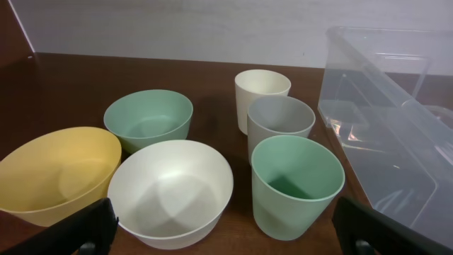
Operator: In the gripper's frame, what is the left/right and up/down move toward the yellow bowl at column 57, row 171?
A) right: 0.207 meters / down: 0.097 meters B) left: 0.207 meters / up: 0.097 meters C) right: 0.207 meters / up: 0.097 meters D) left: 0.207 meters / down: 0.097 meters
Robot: D)
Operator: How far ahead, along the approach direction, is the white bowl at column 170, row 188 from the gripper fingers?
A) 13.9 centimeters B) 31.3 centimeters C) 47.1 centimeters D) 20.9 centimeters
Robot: A)
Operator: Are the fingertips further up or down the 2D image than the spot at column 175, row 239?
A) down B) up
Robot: B)
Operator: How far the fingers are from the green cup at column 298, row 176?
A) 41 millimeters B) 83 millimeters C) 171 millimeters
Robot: C)
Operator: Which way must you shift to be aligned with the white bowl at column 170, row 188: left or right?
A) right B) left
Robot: B)
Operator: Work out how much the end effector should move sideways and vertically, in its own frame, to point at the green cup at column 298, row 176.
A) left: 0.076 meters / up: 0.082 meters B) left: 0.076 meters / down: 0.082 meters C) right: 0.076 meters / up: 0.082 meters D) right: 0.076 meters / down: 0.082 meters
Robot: D)
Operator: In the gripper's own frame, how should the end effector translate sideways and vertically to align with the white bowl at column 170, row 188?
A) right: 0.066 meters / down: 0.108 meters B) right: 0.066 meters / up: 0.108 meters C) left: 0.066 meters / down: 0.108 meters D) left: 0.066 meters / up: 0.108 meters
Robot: C)
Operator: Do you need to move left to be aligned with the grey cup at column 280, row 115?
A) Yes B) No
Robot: B)
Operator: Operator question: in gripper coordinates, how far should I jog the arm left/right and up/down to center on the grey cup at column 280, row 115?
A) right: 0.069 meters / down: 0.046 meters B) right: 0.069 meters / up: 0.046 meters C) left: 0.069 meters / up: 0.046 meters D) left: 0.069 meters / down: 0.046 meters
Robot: A)
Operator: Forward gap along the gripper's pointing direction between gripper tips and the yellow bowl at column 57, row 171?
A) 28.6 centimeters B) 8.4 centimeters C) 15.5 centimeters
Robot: C)
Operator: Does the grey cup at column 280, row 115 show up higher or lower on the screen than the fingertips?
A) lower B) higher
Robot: B)
